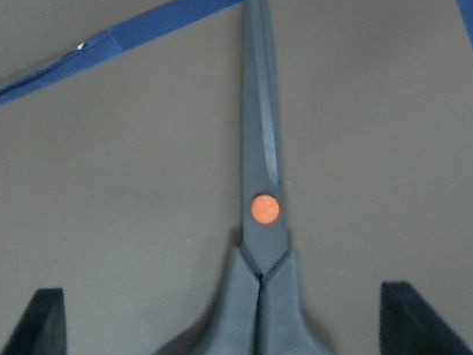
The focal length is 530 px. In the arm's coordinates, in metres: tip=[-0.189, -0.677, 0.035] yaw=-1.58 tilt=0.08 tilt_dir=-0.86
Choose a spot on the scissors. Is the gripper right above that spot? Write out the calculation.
Scissors: pixel (260, 205)
Where the gripper would land: (207, 258)
Gap right in the image: about 0.018 m
Gap up in the image: about 0.021 m
Image right, in the arm's axes = (cos(yaw), sin(yaw)) = (cos(-1.58), sin(-1.58)) = (-0.009, -1.000)
Image up, in the arm's axes = (-sin(yaw), cos(yaw)) = (1.000, -0.009)
Move = gap right * image right + gap up * image up = 0.018 * (-0.009, -1.000) + 0.021 * (1.000, -0.009) = (0.021, -0.018) m
Goal = tip + move = (-0.189, -0.677) + (0.021, -0.018) = (-0.168, -0.695) m
Distance to move = sqrt(0.021^2 + (-0.018)^2) = 0.028 m
Lined up (within 0.02 m)? 0.028 >= 0.02, so no
